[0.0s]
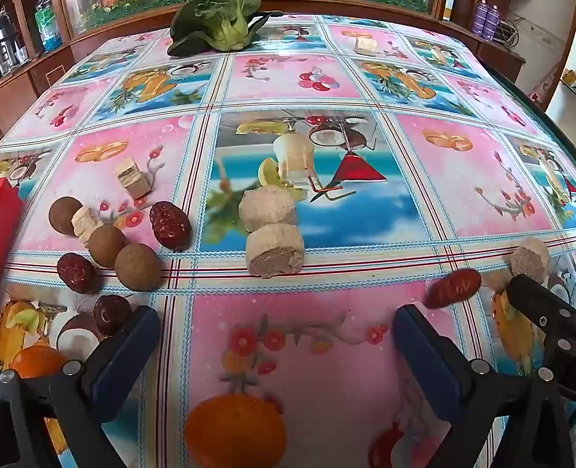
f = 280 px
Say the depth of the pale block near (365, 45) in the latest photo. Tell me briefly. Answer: Roughly 11.6 inches from the viewpoint.
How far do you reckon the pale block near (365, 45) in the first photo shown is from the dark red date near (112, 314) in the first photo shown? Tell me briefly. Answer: approx 15.4 inches
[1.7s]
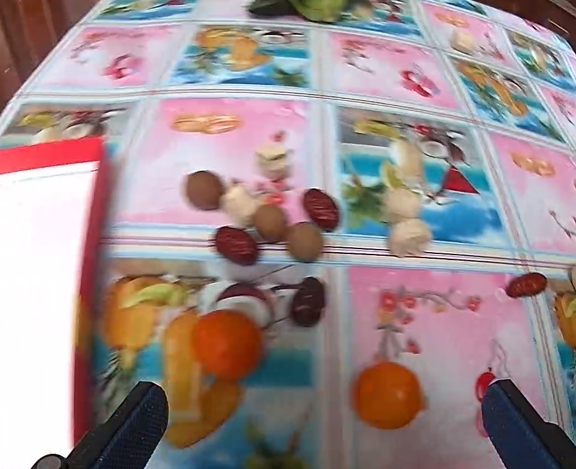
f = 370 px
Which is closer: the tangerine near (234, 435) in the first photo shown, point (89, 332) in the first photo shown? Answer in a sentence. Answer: The closer one is the tangerine near (234, 435) in the first photo shown.
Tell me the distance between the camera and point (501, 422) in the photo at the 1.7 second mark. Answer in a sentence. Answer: I'd estimate 3.2 inches.
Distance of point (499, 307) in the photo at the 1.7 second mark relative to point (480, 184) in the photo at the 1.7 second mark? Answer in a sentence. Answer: That's roughly 4.2 inches.
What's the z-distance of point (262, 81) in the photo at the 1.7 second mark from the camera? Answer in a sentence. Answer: It's 12.1 inches away.
